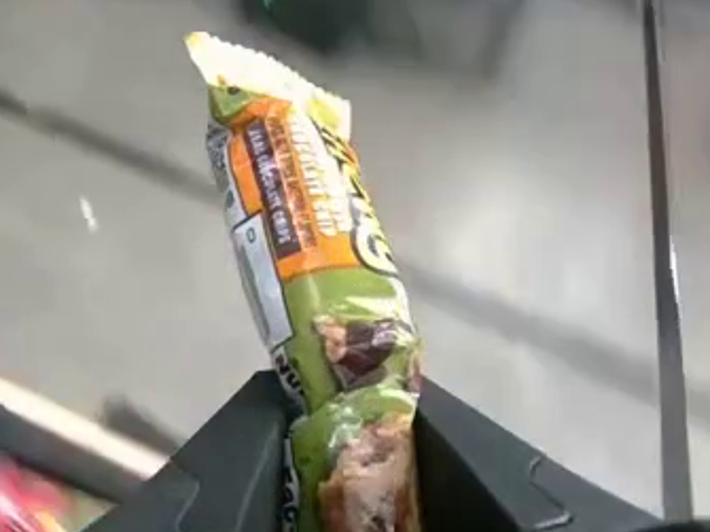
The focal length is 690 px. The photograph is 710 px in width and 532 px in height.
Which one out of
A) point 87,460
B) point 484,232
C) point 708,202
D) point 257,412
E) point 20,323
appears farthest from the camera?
point 708,202

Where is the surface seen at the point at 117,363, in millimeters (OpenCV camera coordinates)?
(-526, 216, 1462)

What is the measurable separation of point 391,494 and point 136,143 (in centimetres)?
209.6

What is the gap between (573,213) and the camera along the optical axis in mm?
2418

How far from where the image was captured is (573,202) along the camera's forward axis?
247.4 centimetres

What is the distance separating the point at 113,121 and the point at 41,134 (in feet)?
0.757

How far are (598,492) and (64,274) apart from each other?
5.505 ft

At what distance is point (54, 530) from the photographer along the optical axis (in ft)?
1.072

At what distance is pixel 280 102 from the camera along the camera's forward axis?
0.100 meters

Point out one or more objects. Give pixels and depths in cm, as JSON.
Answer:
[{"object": "green-orange bar", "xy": [310, 244], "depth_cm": 9.1}]

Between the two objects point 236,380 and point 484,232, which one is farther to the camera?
point 484,232

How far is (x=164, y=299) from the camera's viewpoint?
163.2 centimetres

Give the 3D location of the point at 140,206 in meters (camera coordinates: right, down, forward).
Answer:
(-0.591, -0.163, 1.836)

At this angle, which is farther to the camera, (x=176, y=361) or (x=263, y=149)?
(x=176, y=361)

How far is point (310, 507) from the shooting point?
0.268 ft

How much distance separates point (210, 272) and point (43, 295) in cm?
42.1

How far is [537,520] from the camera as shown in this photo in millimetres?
63

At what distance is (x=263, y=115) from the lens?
3.90 inches
